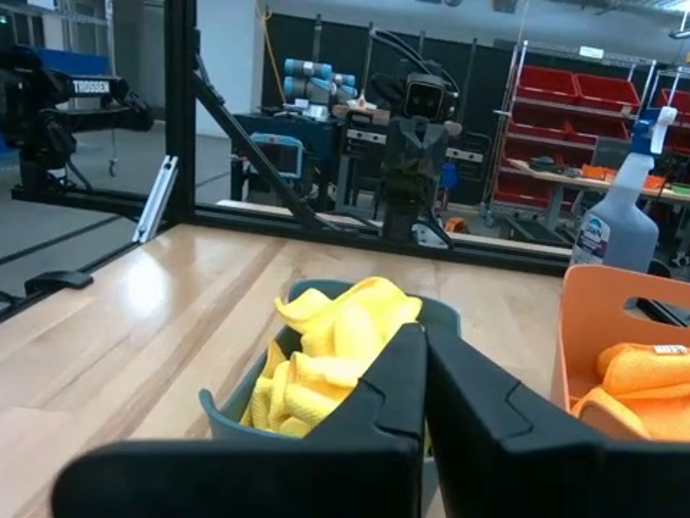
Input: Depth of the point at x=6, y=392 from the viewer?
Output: 36.0 cm
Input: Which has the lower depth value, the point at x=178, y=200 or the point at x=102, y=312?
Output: The point at x=102, y=312
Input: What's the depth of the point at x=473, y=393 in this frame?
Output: 7.0 cm
